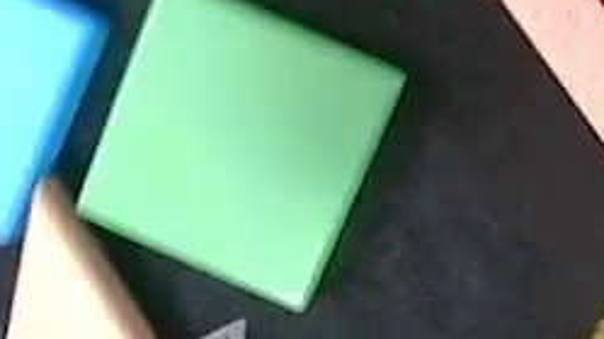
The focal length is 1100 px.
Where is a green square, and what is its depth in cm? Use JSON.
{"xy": [248, 119], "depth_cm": 14.3}
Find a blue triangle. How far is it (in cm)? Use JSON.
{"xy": [10, 52], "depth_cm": 14.7}
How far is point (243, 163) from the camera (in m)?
0.145
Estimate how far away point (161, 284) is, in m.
0.159
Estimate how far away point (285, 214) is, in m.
0.145
